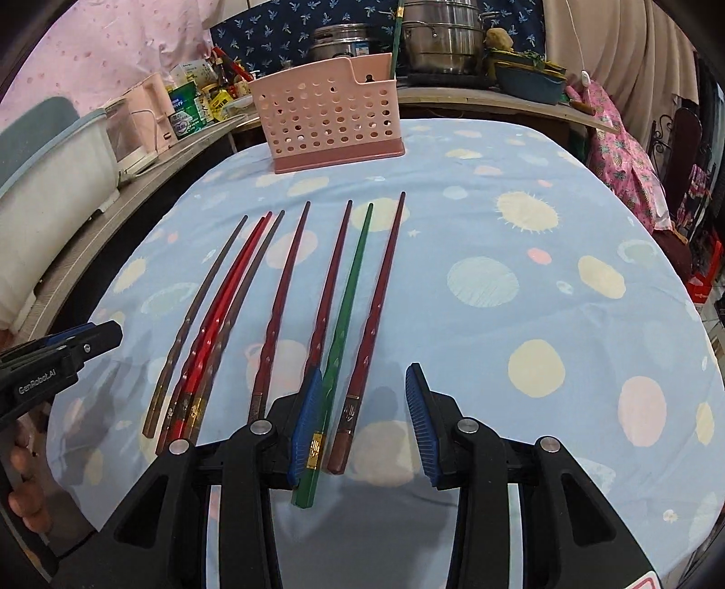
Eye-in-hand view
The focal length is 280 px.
1. Which of these is closer to the viewer: the surface at x=175, y=384 or the pale blue spotted tablecloth at pixel x=520, y=236?
the surface at x=175, y=384
2. i need the depth for the pink perforated plastic holder at pixel x=331, y=122
(in cm)
approx. 29.6cm
3. Is the distance from the camera to the surface at x=426, y=114 smaller than the distance from the camera to the surface at x=462, y=231? Answer yes or no.
no
4. Camera-to-surface at x=240, y=316 range? (in cm)
approx. 18.7cm
5. Is the surface at x=483, y=162 at a shallower depth than the surface at x=359, y=232? Answer yes or no.
no
6. For this image, determine the depth of the surface at x=301, y=221. (in cm)
approx. 24.9cm
